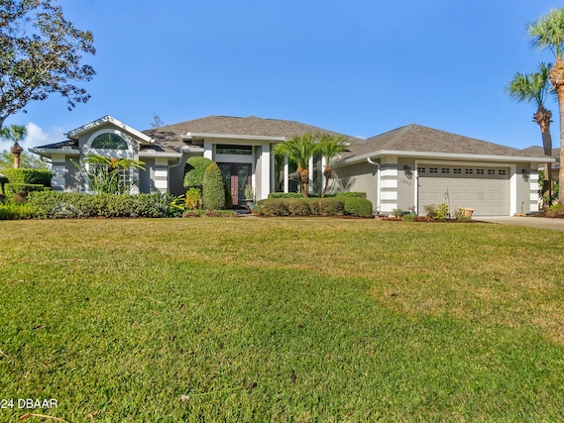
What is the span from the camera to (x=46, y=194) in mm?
11244

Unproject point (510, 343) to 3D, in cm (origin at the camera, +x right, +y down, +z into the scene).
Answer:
(195, 112, 288)

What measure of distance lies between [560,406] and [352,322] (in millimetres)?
1550

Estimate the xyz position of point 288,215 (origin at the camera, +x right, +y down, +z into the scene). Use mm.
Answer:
(300, 160, 14139)

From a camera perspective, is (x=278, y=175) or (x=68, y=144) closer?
(x=68, y=144)

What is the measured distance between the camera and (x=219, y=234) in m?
7.52

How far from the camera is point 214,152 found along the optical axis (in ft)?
56.5

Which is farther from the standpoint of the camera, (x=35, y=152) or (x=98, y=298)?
(x=35, y=152)

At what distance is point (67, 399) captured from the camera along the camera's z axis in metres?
2.17

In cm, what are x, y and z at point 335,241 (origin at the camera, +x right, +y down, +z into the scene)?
(109, 60, 694)

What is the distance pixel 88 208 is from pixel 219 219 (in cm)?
440

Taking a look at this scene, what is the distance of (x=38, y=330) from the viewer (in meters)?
2.86

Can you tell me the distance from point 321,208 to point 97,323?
38.3 ft

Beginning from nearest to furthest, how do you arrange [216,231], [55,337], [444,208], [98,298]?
[55,337]
[98,298]
[216,231]
[444,208]

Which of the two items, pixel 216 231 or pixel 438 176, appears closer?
pixel 216 231

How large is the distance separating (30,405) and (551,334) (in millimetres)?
4029

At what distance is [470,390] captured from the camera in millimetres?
2298

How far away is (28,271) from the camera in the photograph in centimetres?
419

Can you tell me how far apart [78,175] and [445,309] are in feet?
53.0

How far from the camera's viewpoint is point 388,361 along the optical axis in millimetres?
2609

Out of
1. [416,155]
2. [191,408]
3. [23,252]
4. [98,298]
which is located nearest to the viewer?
[191,408]

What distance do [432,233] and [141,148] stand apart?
13.5 meters

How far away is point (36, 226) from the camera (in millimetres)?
8304
